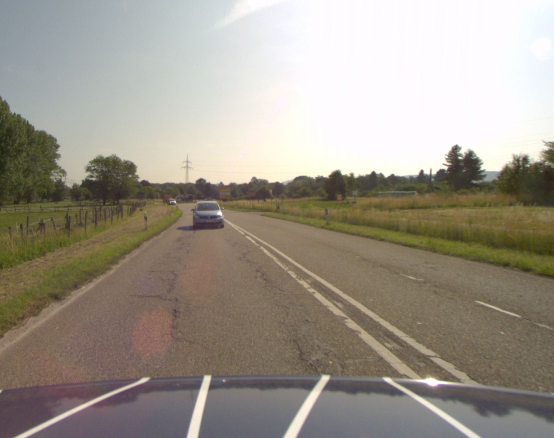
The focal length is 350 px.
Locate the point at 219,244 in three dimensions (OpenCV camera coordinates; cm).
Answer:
(-227, 95, 1277)

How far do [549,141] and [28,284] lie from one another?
40.2 m

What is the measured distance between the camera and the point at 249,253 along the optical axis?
35.8 ft

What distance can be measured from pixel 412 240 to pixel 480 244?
91.3 inches

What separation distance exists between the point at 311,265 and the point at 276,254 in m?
1.89

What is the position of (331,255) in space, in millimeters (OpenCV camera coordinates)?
(1397, 1025, 10601)

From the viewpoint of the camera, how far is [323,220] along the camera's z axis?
23.3 meters

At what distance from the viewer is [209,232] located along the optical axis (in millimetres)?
17855

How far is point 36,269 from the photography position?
9.27 meters

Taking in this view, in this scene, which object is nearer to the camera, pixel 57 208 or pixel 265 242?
pixel 265 242

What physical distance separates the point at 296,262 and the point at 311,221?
14.1 metres

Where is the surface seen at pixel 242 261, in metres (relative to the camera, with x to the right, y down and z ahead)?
(-1.02, 1.14, 9.50)

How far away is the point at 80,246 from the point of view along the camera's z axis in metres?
14.7

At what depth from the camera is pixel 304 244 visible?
42.5 feet

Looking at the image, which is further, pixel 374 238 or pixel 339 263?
pixel 374 238

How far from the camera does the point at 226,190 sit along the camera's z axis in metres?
70.1

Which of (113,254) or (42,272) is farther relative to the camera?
(113,254)

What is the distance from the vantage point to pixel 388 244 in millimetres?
12891

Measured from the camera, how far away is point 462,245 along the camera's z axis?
41.0 feet

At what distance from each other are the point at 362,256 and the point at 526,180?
32.3 metres

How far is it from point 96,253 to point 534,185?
35638mm

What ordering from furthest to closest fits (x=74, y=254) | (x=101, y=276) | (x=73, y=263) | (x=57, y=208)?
1. (x=57, y=208)
2. (x=74, y=254)
3. (x=73, y=263)
4. (x=101, y=276)

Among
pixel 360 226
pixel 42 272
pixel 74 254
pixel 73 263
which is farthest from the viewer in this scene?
pixel 360 226
